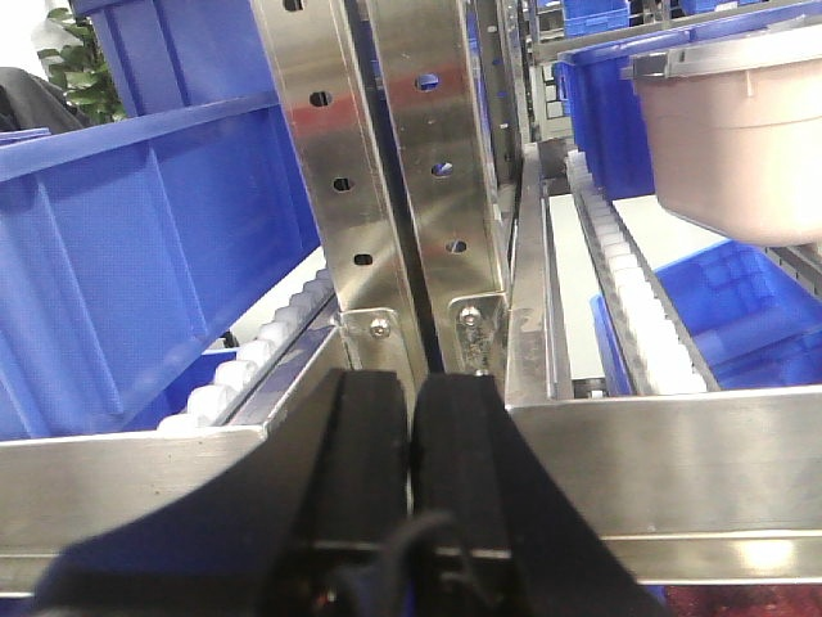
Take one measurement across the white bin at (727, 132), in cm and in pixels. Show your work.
True size: about 14.8 cm
Edges: (727, 37), (727, 237)
Size in pixels = 237 - 37 = 200 px
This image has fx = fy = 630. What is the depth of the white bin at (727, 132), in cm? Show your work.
Depth = focal length * true size / size in pixels = 630 * 14.8 / 200 = 46.6 cm
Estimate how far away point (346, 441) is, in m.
0.09
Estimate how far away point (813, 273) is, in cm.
48.2
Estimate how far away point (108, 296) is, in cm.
38.5
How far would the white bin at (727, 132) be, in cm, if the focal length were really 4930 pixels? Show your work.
Depth = focal length * true size / size in pixels = 4930 * 14.8 / 200 = 364.8 cm
